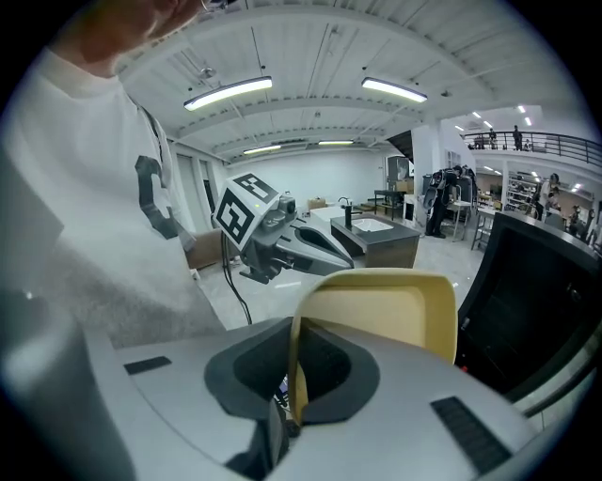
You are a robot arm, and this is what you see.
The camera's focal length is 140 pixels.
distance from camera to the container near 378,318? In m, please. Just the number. 0.124
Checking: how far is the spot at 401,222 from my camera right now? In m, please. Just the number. 3.276
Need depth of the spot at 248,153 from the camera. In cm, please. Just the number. 408.6
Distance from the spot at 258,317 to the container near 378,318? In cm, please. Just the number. 145.4
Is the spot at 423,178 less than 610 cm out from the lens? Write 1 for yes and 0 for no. 1
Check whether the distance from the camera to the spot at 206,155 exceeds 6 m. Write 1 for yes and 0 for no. 0
